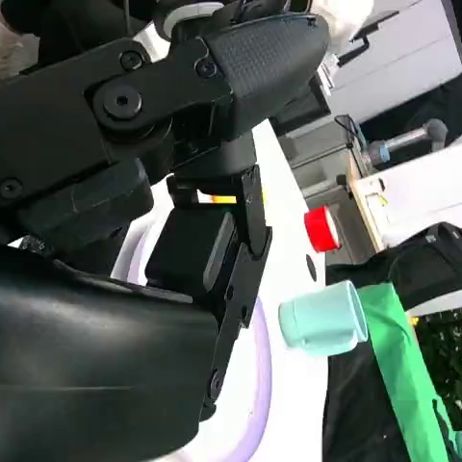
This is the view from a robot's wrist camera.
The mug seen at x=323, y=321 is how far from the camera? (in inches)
Around 18.1 inches.
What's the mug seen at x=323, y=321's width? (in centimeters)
Around 10.9 centimeters.
